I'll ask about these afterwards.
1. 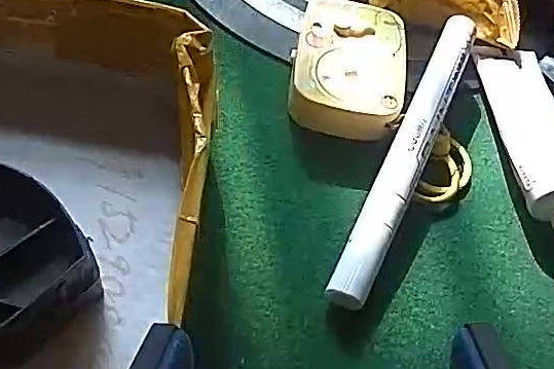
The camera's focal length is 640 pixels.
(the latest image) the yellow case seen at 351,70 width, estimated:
46 mm
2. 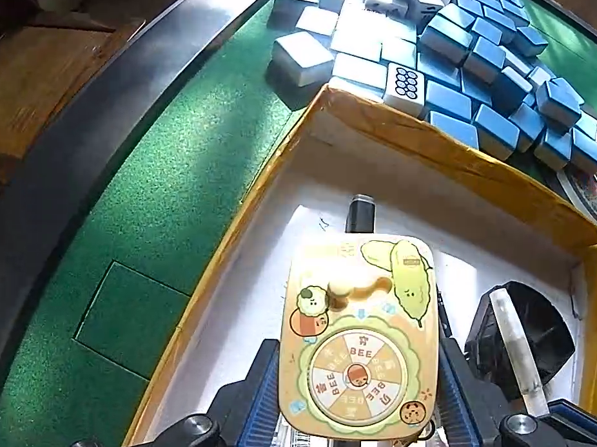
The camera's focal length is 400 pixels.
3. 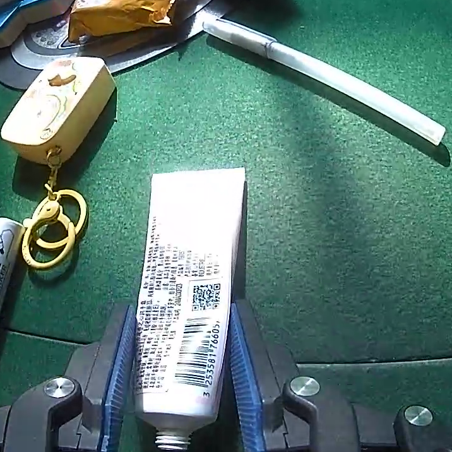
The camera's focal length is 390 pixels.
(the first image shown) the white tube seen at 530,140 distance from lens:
253 mm
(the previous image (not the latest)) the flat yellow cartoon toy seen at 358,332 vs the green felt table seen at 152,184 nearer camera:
the flat yellow cartoon toy
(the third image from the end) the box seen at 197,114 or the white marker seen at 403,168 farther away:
the white marker
